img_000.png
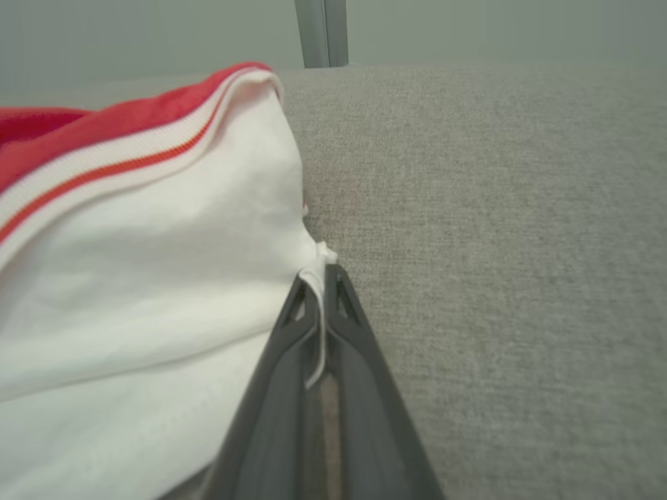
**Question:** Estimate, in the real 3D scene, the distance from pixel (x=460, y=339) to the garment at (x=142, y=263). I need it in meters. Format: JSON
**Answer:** {"value_m": 0.084}

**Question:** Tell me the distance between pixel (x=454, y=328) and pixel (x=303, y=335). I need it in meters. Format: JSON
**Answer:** {"value_m": 0.042}

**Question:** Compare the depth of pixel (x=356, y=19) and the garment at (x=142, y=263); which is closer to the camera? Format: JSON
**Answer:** {"value": "garment at (x=142, y=263)"}

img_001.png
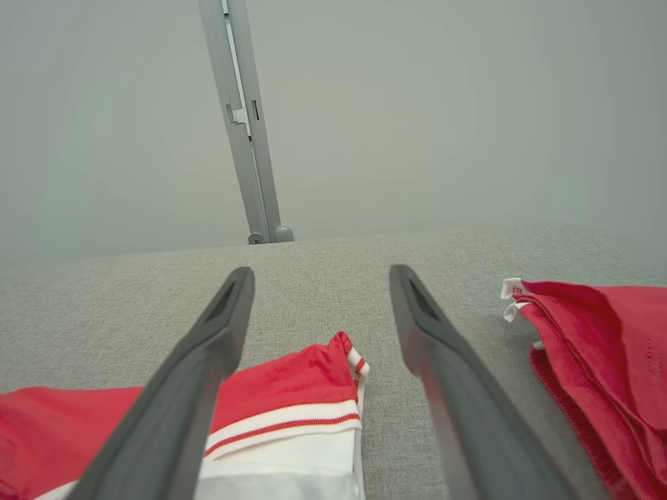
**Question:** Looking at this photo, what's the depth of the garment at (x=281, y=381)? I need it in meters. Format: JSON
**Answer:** {"value_m": 0.200}

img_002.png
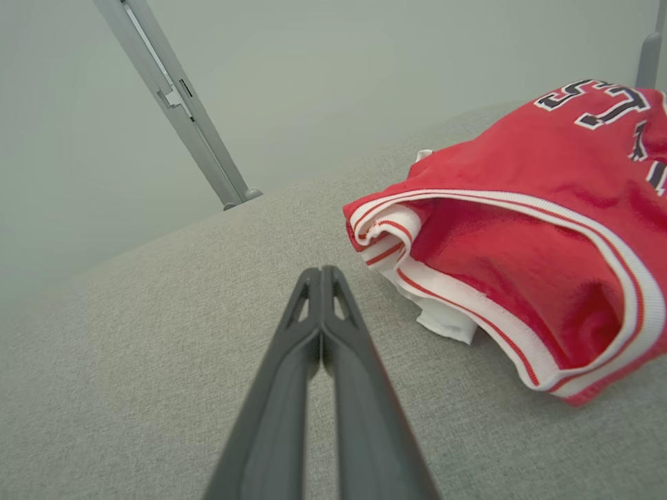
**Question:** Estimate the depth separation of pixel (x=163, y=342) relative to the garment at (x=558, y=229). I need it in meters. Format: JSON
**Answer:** {"value_m": 0.125}

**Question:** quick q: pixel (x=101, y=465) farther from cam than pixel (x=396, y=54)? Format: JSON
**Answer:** {"value": false}

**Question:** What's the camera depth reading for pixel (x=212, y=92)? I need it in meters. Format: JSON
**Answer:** {"value_m": 0.645}

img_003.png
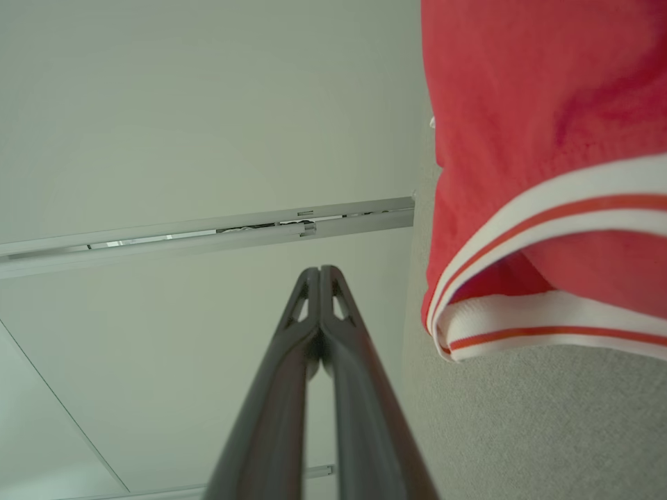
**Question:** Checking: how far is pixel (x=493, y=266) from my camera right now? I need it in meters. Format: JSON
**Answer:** {"value_m": 0.145}

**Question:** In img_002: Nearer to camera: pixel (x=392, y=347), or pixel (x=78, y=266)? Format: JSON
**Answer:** {"value": "pixel (x=392, y=347)"}

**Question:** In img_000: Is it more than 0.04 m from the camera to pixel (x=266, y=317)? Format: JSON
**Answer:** {"value": true}

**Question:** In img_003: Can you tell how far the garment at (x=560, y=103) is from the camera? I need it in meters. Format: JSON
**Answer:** {"value_m": 0.098}

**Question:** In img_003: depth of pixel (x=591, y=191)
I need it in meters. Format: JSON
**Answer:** {"value_m": 0.091}

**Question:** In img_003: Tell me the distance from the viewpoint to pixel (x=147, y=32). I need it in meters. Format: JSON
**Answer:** {"value_m": 0.528}

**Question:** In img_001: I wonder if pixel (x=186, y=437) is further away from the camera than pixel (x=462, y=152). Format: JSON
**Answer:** {"value": false}

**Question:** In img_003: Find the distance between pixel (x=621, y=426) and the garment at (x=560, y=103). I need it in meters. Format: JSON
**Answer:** {"value_m": 0.166}

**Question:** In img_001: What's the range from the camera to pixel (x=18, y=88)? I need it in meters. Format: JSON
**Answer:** {"value_m": 0.572}

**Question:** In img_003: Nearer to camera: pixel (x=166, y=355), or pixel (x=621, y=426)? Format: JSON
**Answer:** {"value": "pixel (x=621, y=426)"}

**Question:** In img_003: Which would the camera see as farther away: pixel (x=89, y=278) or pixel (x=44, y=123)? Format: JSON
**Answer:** {"value": "pixel (x=89, y=278)"}

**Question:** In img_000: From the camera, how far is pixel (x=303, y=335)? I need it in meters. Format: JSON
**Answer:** {"value_m": 0.077}

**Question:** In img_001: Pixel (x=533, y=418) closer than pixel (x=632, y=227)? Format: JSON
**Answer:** {"value": true}

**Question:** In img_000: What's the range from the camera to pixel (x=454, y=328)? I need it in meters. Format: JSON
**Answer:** {"value_m": 0.094}

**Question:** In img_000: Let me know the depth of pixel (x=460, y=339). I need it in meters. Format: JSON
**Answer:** {"value_m": 0.092}

